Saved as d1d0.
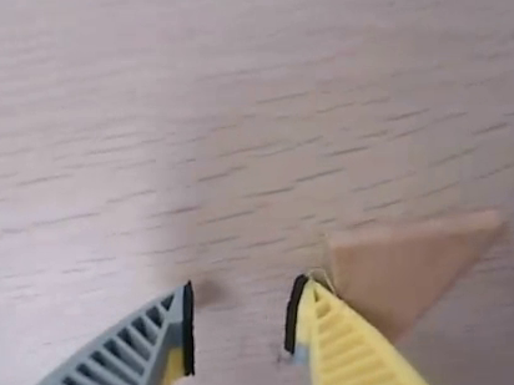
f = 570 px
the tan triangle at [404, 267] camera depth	11.4 cm.
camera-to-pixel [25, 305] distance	11.5 cm.
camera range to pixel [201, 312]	11.6 cm.
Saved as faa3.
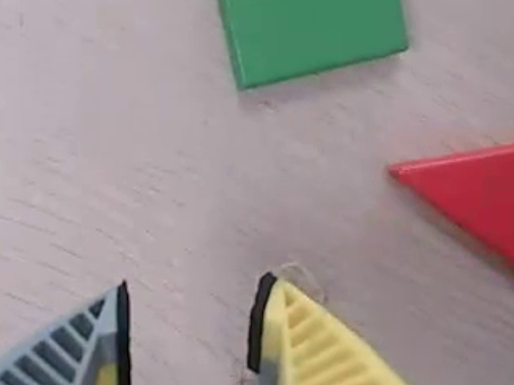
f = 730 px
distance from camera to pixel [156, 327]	16.3 cm.
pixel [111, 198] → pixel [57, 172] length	1.3 cm.
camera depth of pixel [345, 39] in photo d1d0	10.1 cm.
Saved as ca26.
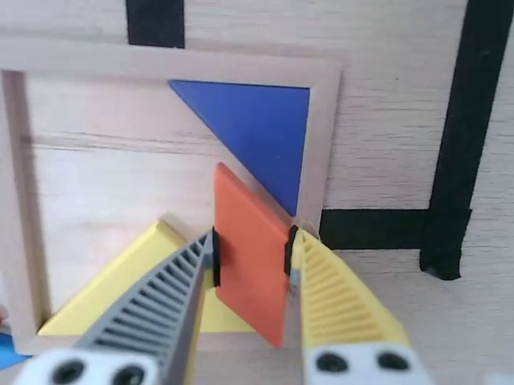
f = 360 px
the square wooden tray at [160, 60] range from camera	12.2 cm.
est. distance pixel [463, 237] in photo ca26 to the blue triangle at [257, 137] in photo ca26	10.4 cm.
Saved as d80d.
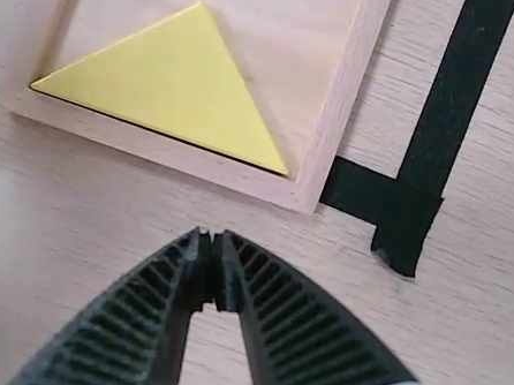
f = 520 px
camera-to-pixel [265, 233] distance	19.8 cm.
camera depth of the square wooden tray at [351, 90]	19.0 cm.
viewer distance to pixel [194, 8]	18.2 cm.
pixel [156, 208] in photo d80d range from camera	19.6 cm.
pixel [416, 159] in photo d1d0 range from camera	10.8 cm.
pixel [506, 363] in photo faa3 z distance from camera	17.7 cm.
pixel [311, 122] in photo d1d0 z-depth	10.5 cm.
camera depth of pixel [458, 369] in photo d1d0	12.1 cm.
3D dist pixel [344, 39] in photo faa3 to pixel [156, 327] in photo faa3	7.5 cm.
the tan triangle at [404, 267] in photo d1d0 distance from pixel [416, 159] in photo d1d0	2.2 cm.
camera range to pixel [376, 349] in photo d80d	9.1 cm.
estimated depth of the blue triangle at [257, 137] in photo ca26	13.5 cm.
